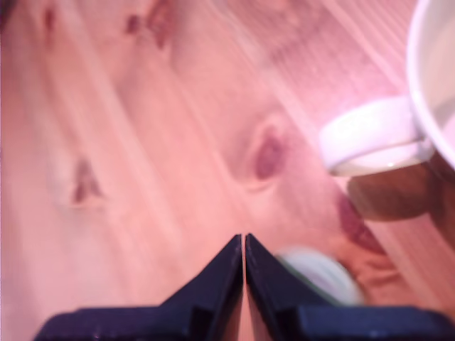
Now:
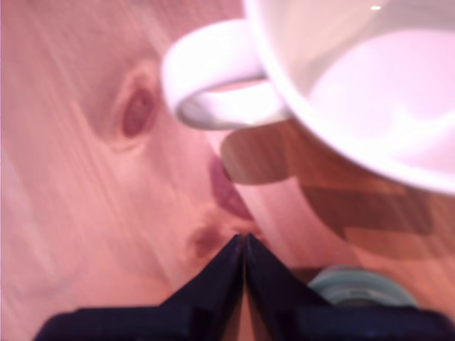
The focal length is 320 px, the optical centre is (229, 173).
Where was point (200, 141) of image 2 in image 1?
[327, 181]
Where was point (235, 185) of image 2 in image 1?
[365, 221]
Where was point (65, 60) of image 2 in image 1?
[207, 118]
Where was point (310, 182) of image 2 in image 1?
[445, 219]
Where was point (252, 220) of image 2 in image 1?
[385, 255]
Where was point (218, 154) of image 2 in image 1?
[346, 193]
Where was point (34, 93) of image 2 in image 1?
[183, 146]
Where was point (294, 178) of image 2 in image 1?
[428, 215]
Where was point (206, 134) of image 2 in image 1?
[334, 177]
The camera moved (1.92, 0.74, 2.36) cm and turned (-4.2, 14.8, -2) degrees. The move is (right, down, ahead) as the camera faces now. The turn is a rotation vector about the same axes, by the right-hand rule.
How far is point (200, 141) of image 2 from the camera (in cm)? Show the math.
Same point in image 1: (327, 181)
Lens distortion: small
With the camera's turn undone = (327, 181) rotated by (4.2, -14.8, 2) degrees = (242, 159)
Shift in x = 242 - 200 = 42 px
Pixels from centre = 242 - 229 = 13 px
Depth = (focal length · move right - pixels from centre · move ahead) / shift = (320 · 1.92 - 13 · 2.36) / 42 = (614.4 - 30.68) / 42 = 583.72 / 42 = 13.9 cm
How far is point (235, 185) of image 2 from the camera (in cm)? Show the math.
Same point in image 1: (365, 221)
Lens distortion: small
With the camera's turn undone = (365, 221) rotated by (4.2, -14.8, 2) degrees = (273, 198)
Shift in x = 273 - 235 = 38 px
Pixels from centre = 273 - 229 = 44 px
Depth = (focal length · move right - pixels from centre · move ahead) / shift = (320 · 1.92 - 44 · 2.36) / 38 = (614.4 - 103.84) / 38 = 510.56 / 38 = 13.4 cm
